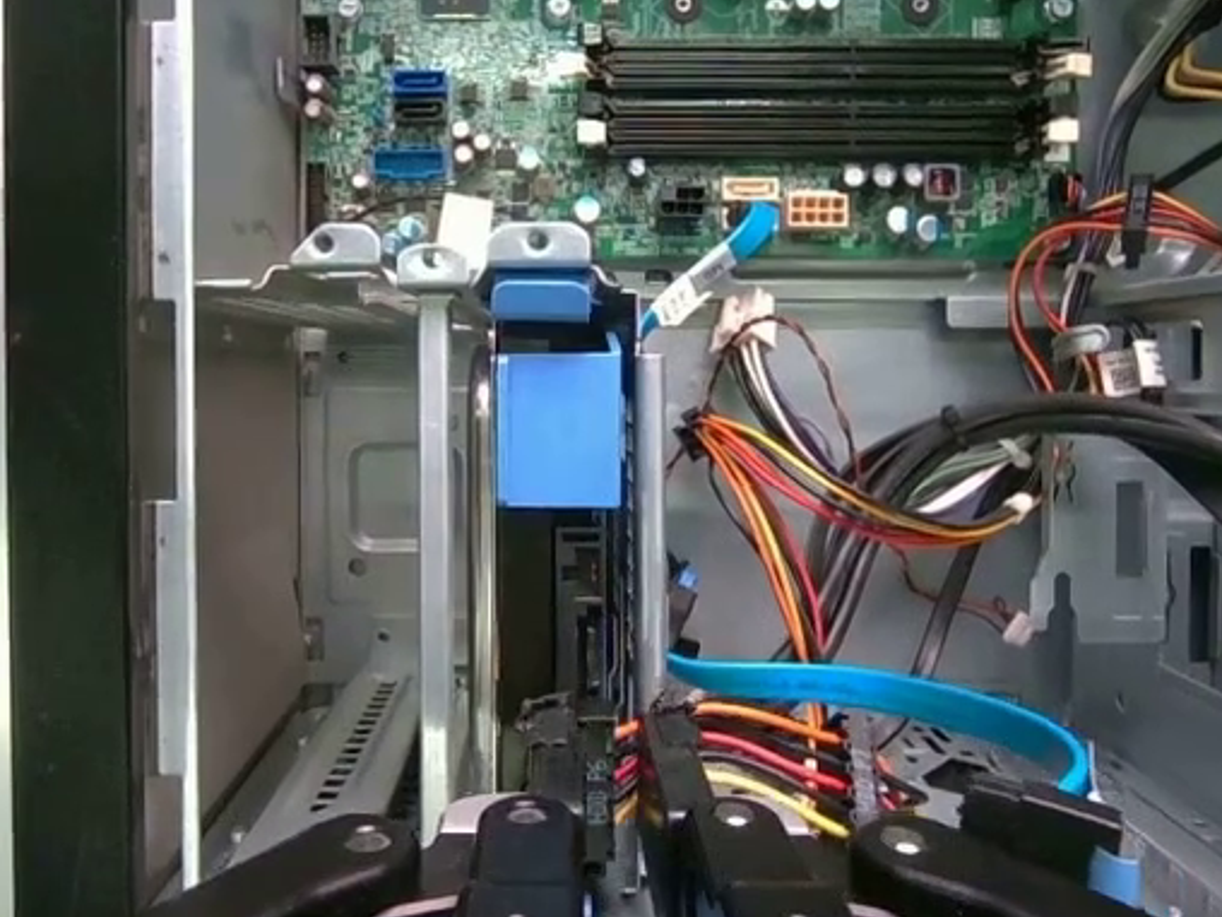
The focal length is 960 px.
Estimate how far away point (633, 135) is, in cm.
29.6
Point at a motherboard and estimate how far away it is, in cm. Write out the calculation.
Pixel: (631, 15)
Endpoints: (304, 27), (1076, 27)
Span in pixels = 1076 - 304 = 772 px
True span ≈ 24.6 cm
Depth = focal length × true span / span in pixels = 960 × 24.6 / 772 = 30.6 cm
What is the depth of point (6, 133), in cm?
14.7
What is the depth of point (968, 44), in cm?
29.5
